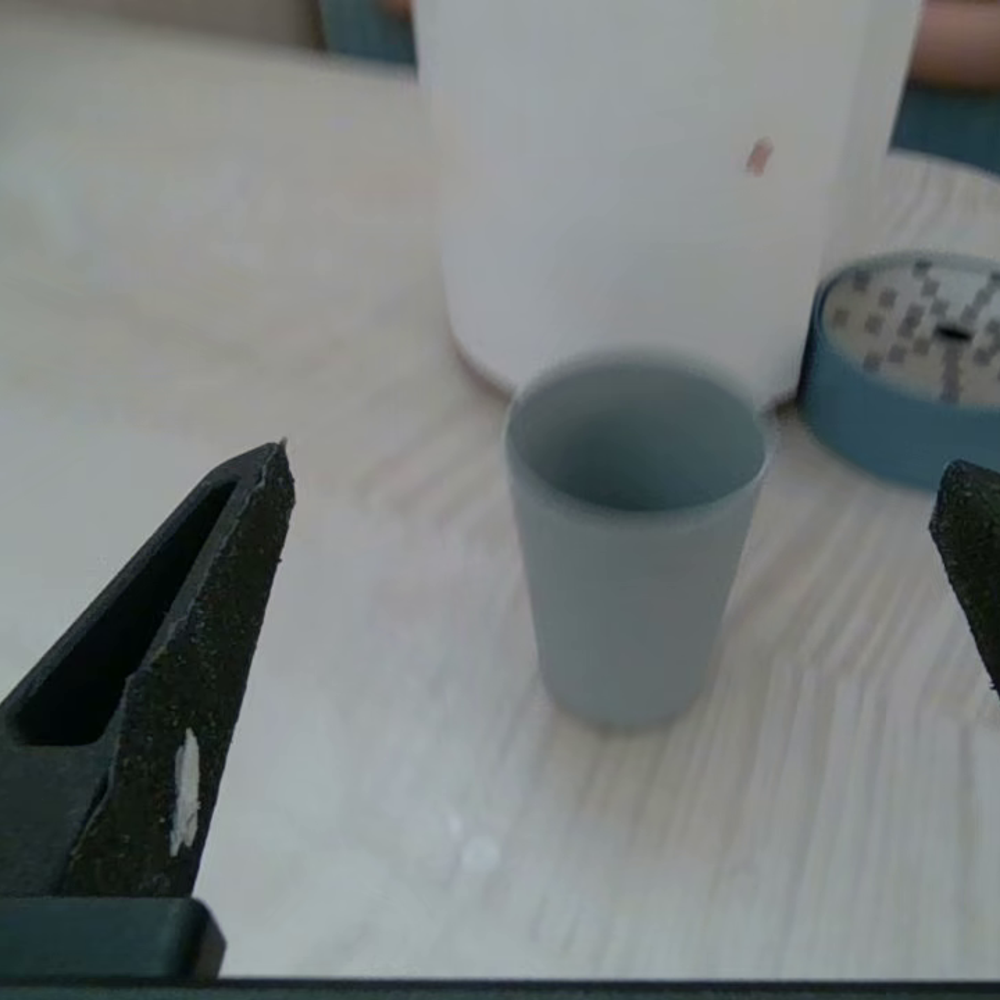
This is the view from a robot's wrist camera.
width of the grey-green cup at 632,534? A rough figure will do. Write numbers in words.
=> seven centimetres
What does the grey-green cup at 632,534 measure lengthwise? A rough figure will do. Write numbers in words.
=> thirteen centimetres
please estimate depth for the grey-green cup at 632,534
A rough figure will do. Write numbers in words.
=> twenty-five centimetres
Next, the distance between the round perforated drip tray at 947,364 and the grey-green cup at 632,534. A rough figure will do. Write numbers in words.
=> twenty-three centimetres
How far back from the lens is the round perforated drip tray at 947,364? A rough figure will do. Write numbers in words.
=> forty centimetres
